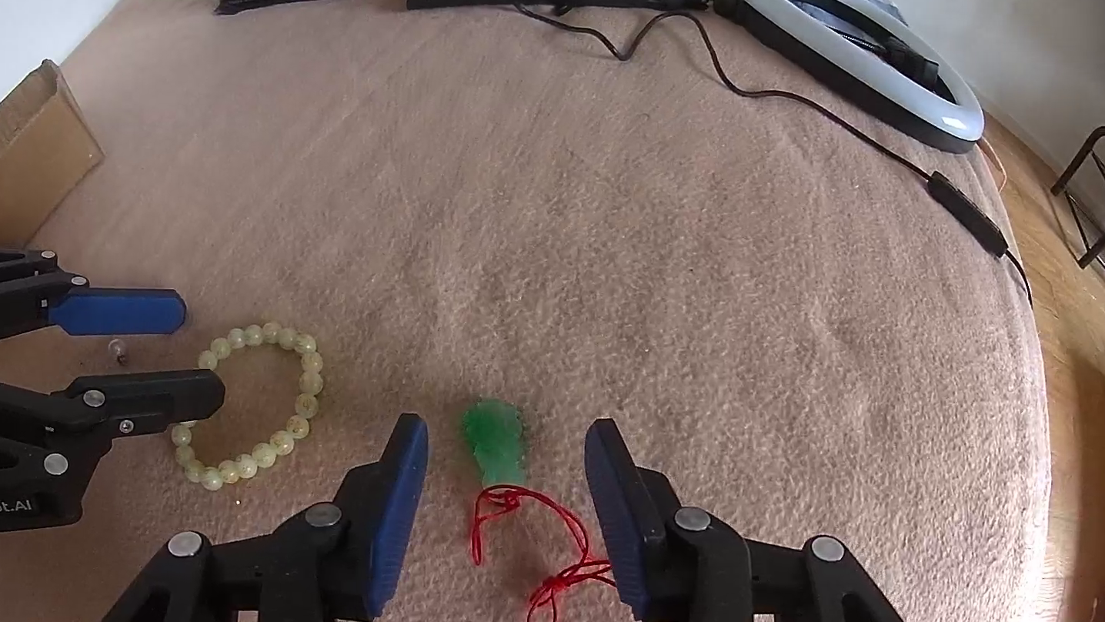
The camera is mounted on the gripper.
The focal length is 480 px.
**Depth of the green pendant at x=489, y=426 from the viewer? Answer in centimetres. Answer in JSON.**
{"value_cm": 13.7}

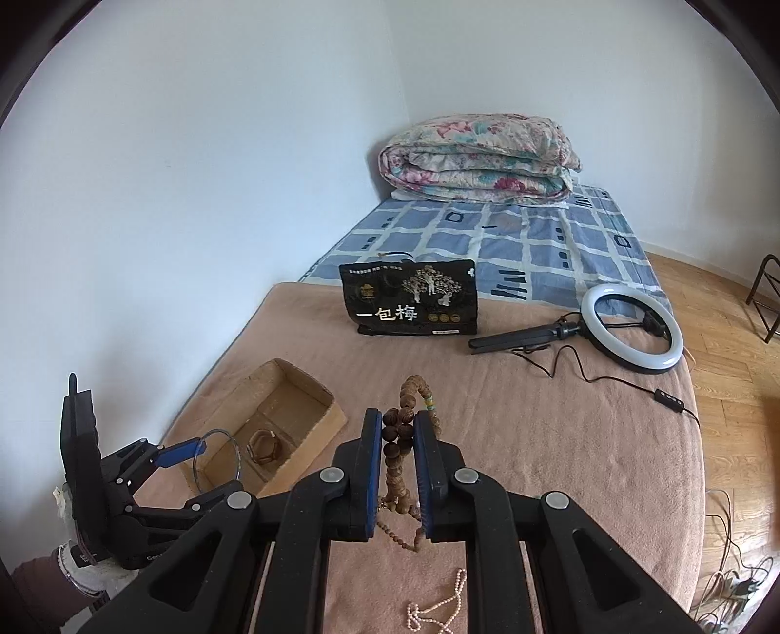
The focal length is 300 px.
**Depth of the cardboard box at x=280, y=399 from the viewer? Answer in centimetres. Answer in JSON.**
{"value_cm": 49.7}

